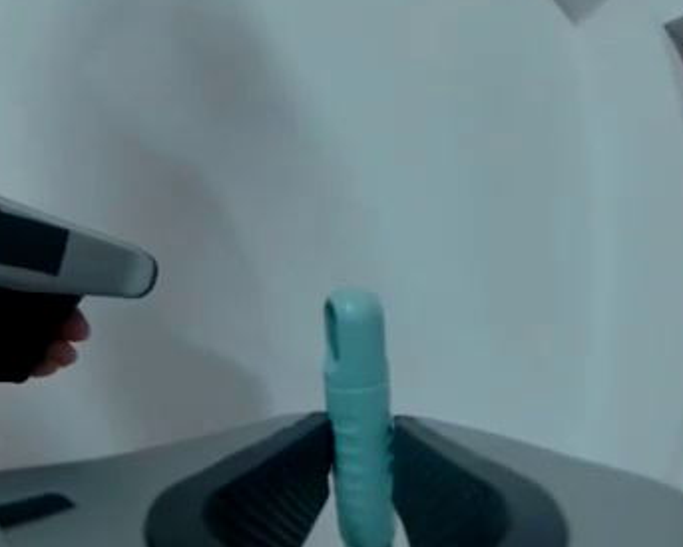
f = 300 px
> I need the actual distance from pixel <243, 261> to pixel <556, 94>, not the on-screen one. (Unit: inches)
19.3 in
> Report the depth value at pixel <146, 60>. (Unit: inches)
8.4 in
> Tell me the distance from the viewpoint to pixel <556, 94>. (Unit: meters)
0.345 m
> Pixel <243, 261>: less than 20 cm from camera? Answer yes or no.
no
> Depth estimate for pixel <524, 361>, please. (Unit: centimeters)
35.0 cm
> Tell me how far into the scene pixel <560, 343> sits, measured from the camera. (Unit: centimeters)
36.9 cm
